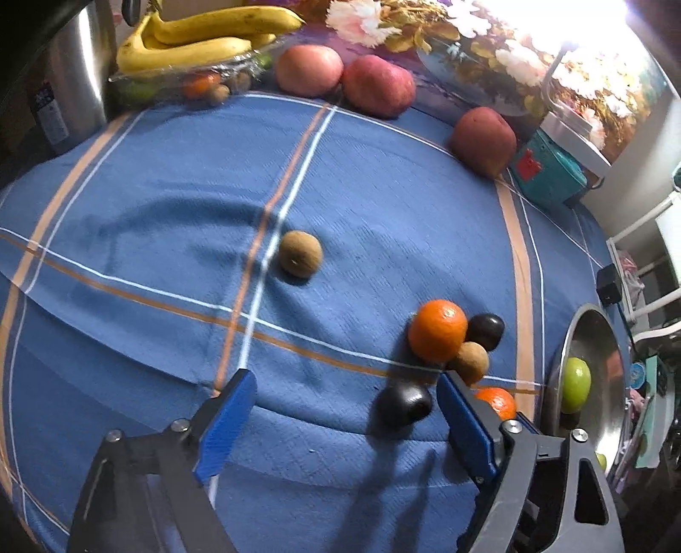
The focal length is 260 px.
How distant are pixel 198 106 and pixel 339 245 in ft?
0.699

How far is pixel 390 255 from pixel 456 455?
14.0 centimetres

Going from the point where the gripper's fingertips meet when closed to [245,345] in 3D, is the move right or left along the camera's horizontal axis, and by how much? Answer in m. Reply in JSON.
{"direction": "left", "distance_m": 0.052}

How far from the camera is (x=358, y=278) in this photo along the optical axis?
6.24 inches

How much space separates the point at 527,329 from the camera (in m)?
0.181

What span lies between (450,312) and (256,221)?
126mm

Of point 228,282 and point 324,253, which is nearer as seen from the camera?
point 228,282

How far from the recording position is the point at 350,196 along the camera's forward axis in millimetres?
178

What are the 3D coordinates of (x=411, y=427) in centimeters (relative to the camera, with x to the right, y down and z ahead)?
(3.9, 7.5, 13.7)

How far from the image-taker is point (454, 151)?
23.7cm

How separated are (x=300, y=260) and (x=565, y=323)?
27.0 cm

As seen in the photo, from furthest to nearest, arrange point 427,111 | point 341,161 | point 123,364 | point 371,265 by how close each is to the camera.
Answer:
point 427,111
point 341,161
point 371,265
point 123,364

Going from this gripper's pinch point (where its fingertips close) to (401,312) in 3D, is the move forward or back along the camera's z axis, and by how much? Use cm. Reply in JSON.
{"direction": "forward", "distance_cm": 2.8}

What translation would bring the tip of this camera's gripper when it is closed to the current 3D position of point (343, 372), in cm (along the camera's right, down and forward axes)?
(0.0, 0.5, 0.8)

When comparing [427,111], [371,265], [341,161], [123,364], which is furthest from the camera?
[427,111]

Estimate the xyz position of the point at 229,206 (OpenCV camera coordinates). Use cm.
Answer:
(-7.3, -5.9, 14.7)

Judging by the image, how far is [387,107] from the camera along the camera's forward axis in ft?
0.692

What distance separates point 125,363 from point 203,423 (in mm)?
84

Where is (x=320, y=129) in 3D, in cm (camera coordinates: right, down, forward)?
(-2.1, -15.2, 19.6)

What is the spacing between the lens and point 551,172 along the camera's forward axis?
0.214 m

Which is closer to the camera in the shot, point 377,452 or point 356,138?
point 377,452

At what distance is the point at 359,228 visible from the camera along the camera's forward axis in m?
0.168

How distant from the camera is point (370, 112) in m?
0.221

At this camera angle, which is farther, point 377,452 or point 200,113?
point 200,113

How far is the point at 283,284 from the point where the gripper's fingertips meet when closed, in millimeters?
56

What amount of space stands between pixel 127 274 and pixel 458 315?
0.651ft

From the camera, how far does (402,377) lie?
0.476 feet
